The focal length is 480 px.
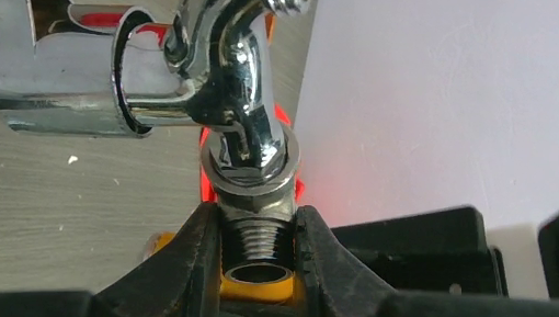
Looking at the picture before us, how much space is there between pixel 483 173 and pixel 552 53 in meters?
0.221

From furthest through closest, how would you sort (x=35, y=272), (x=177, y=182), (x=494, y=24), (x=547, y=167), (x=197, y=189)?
(x=494, y=24)
(x=547, y=167)
(x=197, y=189)
(x=177, y=182)
(x=35, y=272)

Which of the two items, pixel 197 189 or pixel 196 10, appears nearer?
pixel 196 10

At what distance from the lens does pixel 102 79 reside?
0.102 meters

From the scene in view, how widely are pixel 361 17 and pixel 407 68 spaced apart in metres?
0.135

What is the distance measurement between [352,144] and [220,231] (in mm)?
754

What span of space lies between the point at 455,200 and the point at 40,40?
30.69 inches

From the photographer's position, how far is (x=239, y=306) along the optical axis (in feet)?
0.639

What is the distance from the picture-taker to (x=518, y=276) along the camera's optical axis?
0.222 metres

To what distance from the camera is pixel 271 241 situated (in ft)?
0.419

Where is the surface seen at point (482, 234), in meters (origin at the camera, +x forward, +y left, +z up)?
(0.215, -0.091, -0.034)

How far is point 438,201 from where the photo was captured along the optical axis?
806 mm

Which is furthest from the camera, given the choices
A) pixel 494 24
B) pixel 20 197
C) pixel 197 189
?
pixel 494 24

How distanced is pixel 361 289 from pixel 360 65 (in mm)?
834

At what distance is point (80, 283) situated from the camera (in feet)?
1.469

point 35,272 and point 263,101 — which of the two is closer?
point 263,101

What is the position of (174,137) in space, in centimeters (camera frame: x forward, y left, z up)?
(55.5, 12.4, 2.5)

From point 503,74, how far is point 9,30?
2.698 ft

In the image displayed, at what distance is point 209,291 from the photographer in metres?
0.113

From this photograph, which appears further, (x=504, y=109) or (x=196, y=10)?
(x=504, y=109)

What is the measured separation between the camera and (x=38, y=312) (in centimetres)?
3.5

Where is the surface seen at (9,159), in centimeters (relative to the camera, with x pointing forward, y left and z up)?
(35.9, 21.1, -0.1)

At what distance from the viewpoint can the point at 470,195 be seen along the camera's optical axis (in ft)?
2.591
